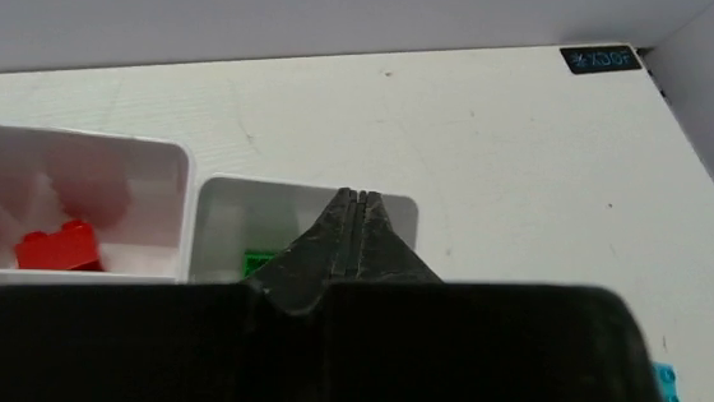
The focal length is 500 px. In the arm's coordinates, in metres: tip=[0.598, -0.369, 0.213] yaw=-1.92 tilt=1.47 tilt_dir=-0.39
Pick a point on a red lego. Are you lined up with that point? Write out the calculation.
Red lego: pixel (56, 250)
Going straight down, the gripper lands at: (257, 333)
Error right in the image: about -0.103 m
Error up in the image: about 0.013 m
Image right, in the arm's axes = (cos(yaw), sin(yaw)) = (cos(-1.92), sin(-1.92)) = (-0.342, -0.940)
Image up, in the arm's axes = (-sin(yaw), cos(yaw)) = (0.940, -0.342)
Move = error right * image right + error up * image up = -0.103 * (-0.342, -0.940) + 0.013 * (0.940, -0.342) = (0.047, 0.092) m
New position = tip + move = (0.598, -0.369) + (0.047, 0.092) = (0.645, -0.277) m
Distance to move = sqrt(0.047^2 + 0.092^2) = 0.103 m
Lined up (within 0.02 m)? 0.103 >= 0.02, so no
